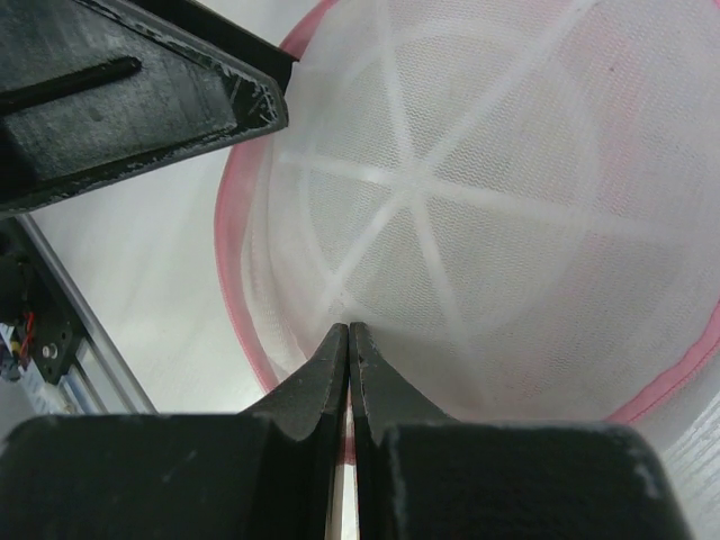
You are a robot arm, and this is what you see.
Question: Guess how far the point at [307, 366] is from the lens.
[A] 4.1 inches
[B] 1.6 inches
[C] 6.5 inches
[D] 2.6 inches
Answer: [A] 4.1 inches

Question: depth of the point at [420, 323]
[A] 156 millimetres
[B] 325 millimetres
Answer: [A] 156 millimetres

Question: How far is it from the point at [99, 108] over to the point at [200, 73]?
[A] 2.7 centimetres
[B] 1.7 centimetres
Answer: [A] 2.7 centimetres

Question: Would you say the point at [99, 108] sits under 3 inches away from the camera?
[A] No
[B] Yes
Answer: [A] No

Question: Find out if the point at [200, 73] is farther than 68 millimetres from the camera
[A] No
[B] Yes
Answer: [B] Yes

